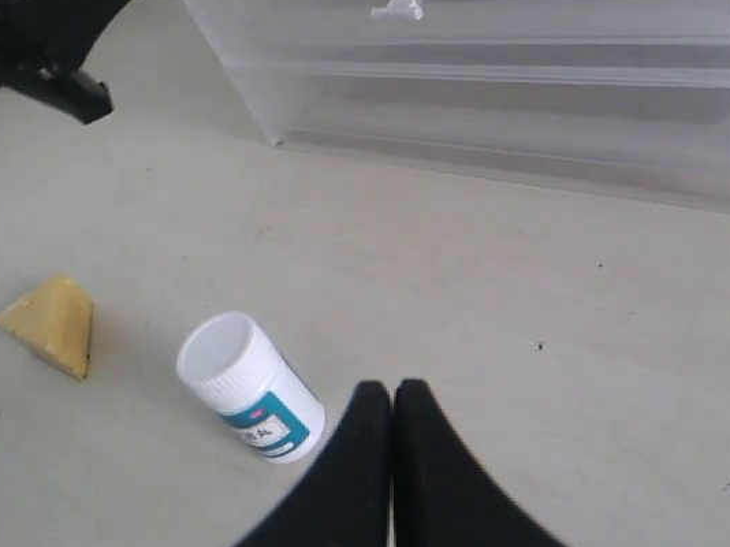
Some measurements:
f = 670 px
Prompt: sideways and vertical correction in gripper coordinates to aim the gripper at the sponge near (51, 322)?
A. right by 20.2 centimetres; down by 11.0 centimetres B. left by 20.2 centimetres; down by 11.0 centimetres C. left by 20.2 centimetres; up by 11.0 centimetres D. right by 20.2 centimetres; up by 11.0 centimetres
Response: B. left by 20.2 centimetres; down by 11.0 centimetres

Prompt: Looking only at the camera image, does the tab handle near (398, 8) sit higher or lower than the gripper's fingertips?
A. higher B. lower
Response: A. higher

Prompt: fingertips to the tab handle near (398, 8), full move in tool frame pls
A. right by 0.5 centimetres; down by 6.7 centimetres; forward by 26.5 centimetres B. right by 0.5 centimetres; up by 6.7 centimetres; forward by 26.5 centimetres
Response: B. right by 0.5 centimetres; up by 6.7 centimetres; forward by 26.5 centimetres

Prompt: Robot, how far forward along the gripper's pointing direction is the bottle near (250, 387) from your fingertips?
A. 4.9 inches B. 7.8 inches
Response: A. 4.9 inches

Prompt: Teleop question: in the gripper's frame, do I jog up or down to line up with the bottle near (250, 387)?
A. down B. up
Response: A. down

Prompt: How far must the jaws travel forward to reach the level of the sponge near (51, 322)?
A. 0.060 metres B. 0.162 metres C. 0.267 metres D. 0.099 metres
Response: C. 0.267 metres

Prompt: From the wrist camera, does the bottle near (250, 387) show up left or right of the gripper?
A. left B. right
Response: A. left

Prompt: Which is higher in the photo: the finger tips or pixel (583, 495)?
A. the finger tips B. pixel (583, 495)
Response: A. the finger tips

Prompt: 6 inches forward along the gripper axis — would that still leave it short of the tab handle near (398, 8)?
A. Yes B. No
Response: A. Yes

